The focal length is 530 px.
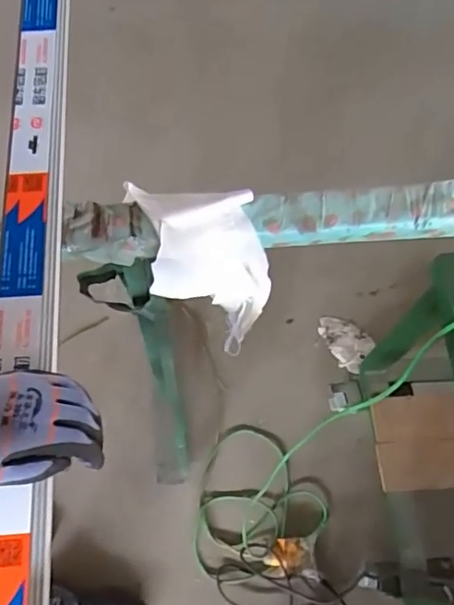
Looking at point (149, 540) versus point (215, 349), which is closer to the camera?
point (149, 540)

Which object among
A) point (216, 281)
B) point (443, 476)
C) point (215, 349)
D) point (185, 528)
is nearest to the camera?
point (216, 281)

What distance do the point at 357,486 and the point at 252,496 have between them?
0.28 m

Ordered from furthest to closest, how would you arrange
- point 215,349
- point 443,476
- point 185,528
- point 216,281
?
point 215,349, point 185,528, point 443,476, point 216,281

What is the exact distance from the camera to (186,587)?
4.056 ft

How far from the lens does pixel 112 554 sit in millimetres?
1261

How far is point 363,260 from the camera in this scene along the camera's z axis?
1.50 metres

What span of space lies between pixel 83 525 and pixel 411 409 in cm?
83.1

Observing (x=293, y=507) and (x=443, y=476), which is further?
(x=293, y=507)

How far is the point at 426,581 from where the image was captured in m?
1.08

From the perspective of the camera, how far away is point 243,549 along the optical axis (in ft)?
4.10

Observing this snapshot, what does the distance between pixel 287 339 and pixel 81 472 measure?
65.1 cm

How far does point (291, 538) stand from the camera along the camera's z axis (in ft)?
4.13

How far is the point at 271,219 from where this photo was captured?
662 mm

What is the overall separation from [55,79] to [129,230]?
21.6 centimetres

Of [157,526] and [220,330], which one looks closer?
[157,526]

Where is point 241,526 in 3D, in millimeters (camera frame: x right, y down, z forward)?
(32, 538, 1275)

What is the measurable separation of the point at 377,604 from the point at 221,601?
0.35m

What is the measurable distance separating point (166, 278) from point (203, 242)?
0.238 ft

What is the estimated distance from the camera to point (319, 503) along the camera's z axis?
4.273 ft

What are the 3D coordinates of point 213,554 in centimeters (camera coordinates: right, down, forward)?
(-3.4, 60.0, 125.7)

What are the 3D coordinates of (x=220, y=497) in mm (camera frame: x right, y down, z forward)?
(-19, 483, 1309)

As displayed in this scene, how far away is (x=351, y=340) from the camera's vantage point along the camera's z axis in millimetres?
1500
